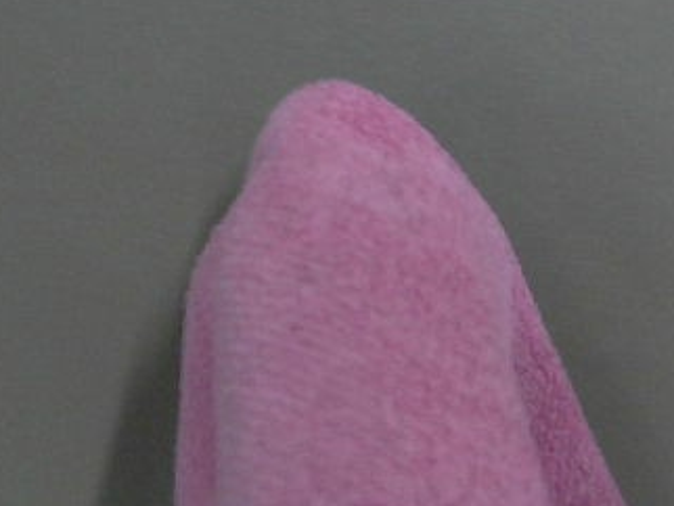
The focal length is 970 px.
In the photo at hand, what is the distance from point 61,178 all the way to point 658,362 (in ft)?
0.437

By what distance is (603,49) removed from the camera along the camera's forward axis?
0.672 feet

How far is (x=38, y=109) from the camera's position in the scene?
19.7cm

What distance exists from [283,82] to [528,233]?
0.061 metres

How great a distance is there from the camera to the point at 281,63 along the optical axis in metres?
0.200

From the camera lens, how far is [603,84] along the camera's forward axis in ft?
0.675

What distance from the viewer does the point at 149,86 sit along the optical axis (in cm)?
19.8

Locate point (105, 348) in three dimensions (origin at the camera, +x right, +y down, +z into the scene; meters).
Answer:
(-0.048, 0.019, 0.203)

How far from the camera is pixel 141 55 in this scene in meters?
0.198

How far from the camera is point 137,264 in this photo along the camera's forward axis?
20.1 centimetres

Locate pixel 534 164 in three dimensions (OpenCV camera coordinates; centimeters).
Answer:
(4.2, -1.9, 20.6)

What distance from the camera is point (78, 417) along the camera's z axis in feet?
0.667

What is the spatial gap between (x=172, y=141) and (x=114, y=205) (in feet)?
0.059

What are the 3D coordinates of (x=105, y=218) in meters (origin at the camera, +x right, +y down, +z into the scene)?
(-0.048, -0.007, 0.200)

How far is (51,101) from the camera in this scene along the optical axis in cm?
19.7

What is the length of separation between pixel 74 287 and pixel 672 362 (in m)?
0.129

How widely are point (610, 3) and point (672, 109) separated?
0.027 metres

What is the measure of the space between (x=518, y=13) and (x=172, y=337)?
0.328 ft
